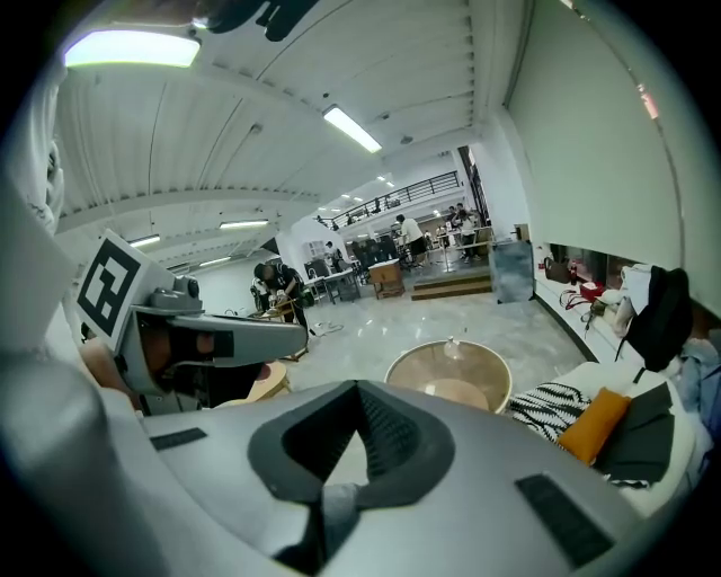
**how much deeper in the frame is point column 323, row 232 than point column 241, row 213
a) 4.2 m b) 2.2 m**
b) 2.2 m

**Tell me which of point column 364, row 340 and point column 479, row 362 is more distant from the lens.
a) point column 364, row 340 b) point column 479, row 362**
a) point column 364, row 340

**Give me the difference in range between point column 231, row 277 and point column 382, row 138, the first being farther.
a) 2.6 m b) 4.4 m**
a) 2.6 m

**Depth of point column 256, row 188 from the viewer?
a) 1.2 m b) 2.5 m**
b) 2.5 m

